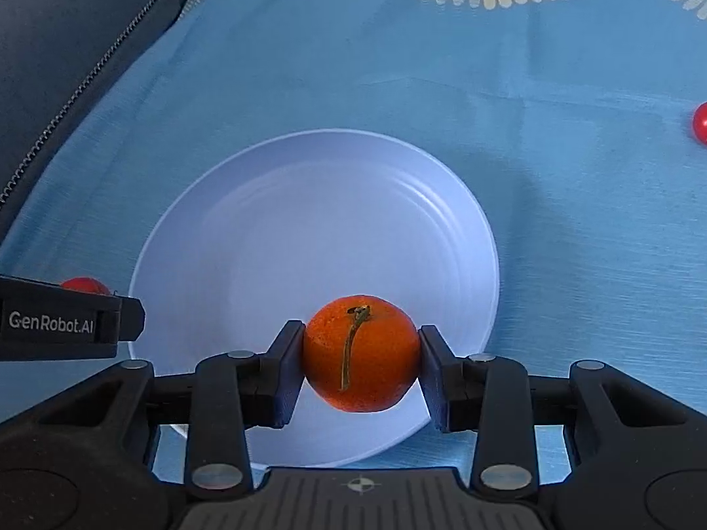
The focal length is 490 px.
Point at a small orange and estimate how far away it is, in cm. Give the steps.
Position in the image: (359, 343)
Edge pixels: (361, 295), (361, 411)
Apparent span = 411 − 295 = 116 px
Real span ≈ 3.2 cm
Depth = focal length × real span ÷ apparent span = 490 × 3.2 ÷ 116 = 13.5 cm
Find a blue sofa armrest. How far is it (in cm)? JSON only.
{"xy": [6, 69], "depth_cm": 30.0}
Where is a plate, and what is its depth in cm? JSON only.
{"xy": [304, 219], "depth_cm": 28.5}
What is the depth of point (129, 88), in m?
0.385
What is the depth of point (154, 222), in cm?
31.1
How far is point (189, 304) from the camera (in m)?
0.262
